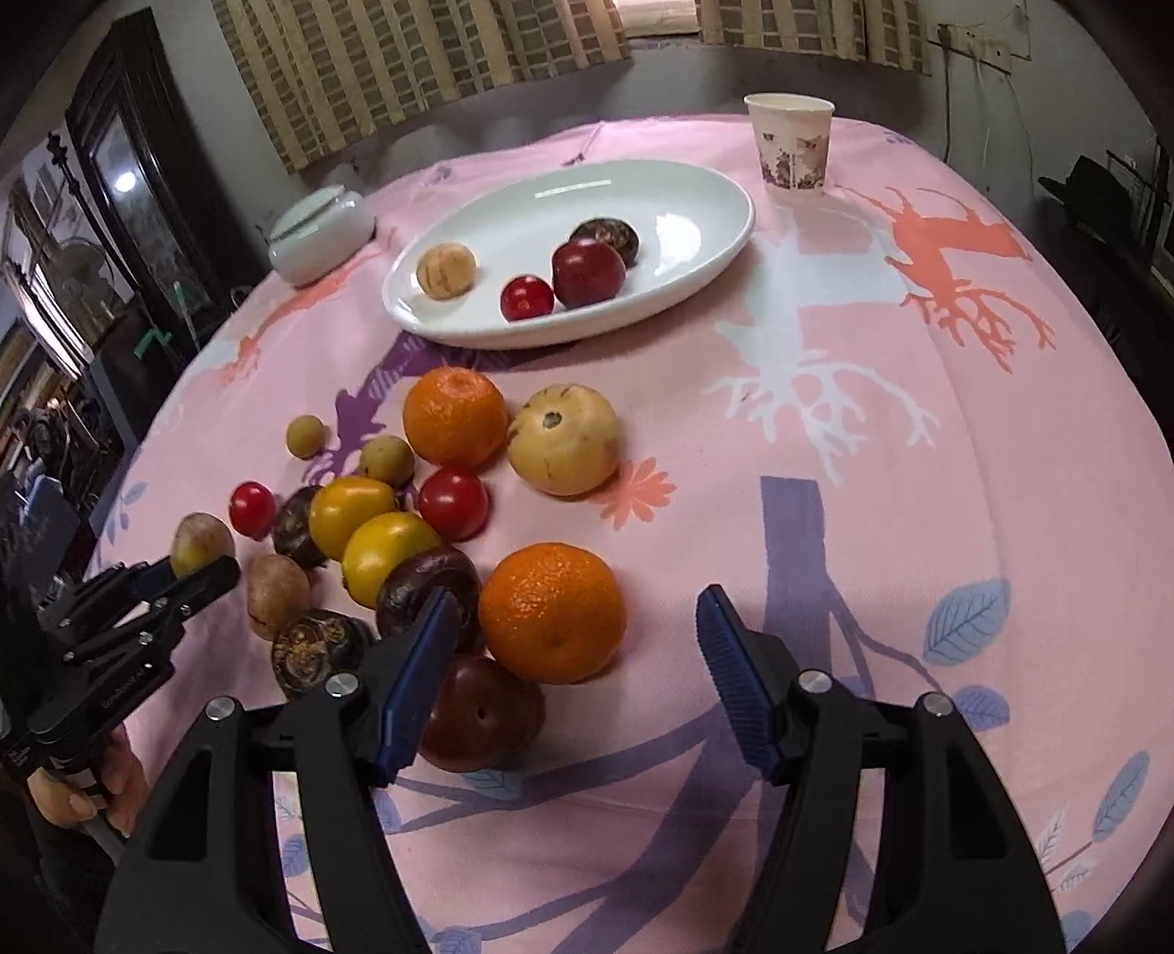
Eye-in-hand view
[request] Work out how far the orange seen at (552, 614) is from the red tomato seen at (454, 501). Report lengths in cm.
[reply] ~7.3 centimetres
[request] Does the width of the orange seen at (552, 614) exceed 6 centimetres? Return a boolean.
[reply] False
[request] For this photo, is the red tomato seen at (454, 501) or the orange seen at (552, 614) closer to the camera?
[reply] The orange
